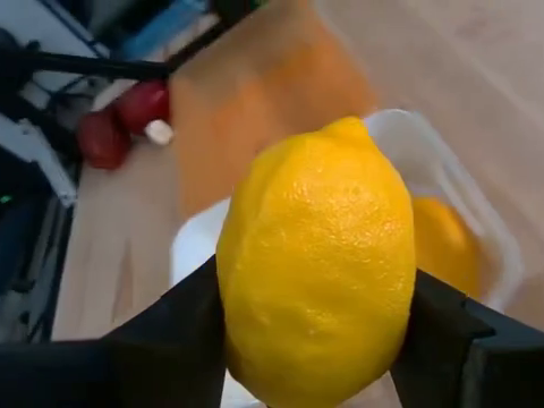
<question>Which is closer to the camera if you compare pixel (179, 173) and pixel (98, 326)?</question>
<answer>pixel (98, 326)</answer>
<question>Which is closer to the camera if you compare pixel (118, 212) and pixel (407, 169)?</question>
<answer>pixel (407, 169)</answer>
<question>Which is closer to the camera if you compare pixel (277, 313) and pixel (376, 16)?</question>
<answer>pixel (277, 313)</answer>
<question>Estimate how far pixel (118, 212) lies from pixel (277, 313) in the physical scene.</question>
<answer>0.479m</answer>
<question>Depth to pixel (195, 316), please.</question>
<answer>0.068m</answer>
